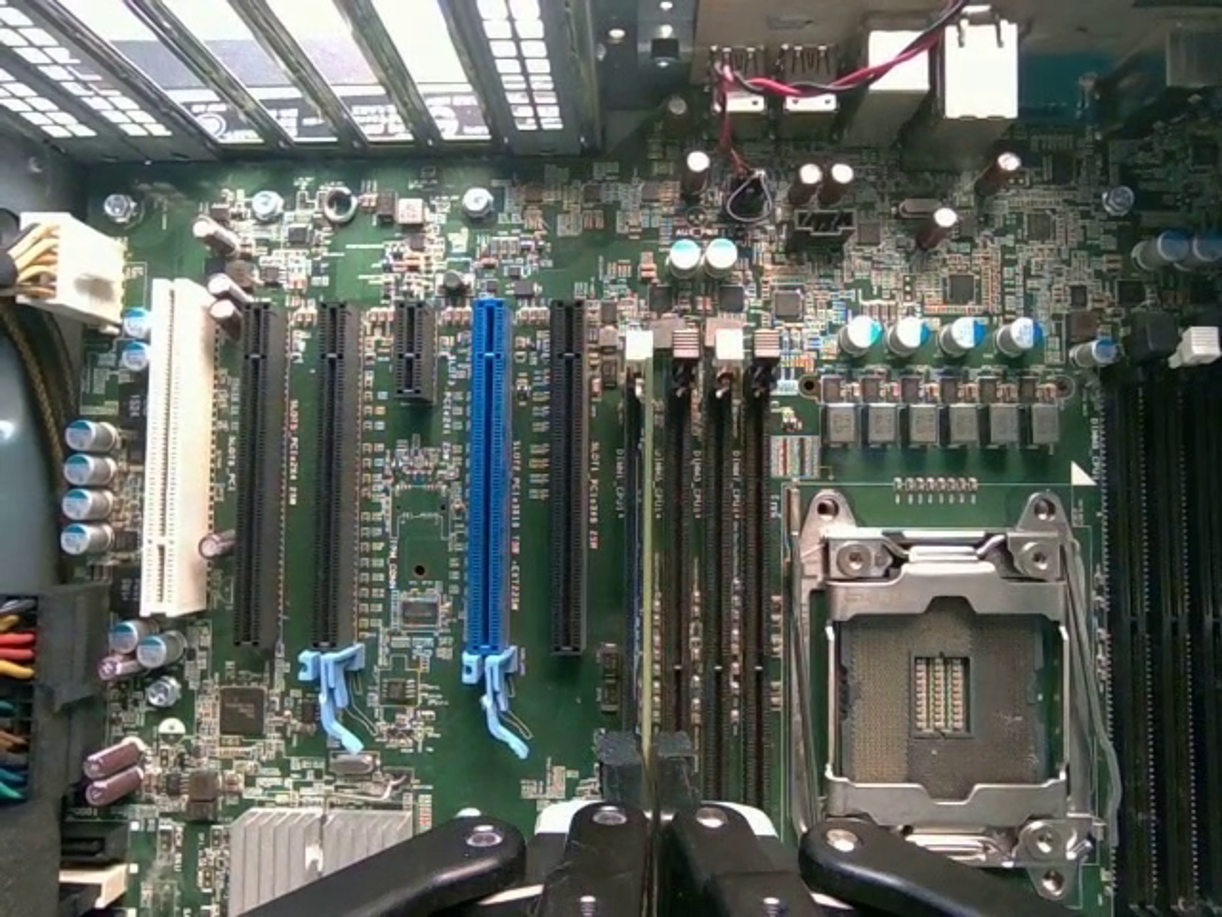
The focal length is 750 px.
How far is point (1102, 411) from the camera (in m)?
0.20
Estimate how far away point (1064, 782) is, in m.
0.19
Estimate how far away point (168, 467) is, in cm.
19.1
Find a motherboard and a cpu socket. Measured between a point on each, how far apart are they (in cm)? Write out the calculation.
Motherboard: pixel (417, 575), depth ~ 20.0 cm
Cpu socket: pixel (946, 669), depth ~ 19.2 cm
Gap in the image plane ~ 14.0 cm
Depth gap = 20.0 - 19.2 = 0.8 cm
Distance = sqrt(gap in the image plane**2 + depth gap**2) = sqrt(14.0**2 + 0.8**2) = 14.0 cm
